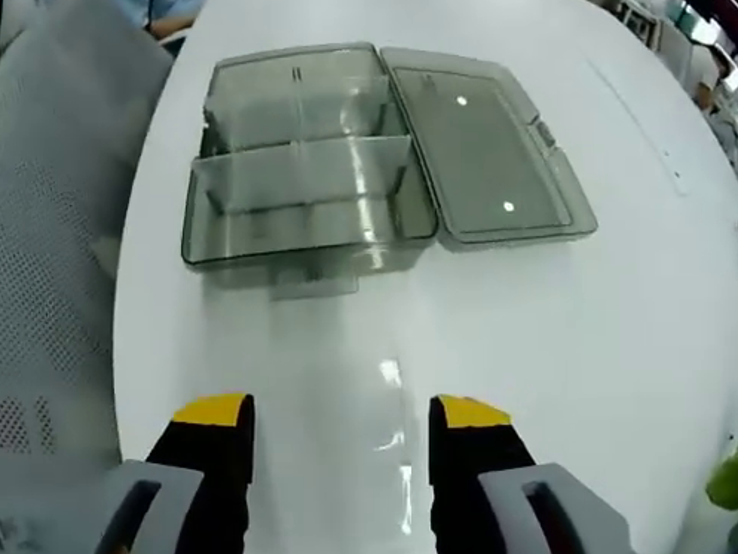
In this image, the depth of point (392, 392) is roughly 15 centimetres.
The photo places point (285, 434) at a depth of 14 centimetres.
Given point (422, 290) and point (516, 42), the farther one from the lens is point (516, 42).
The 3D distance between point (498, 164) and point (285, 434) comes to 20 centimetres.
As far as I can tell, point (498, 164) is 18 centimetres from the camera.
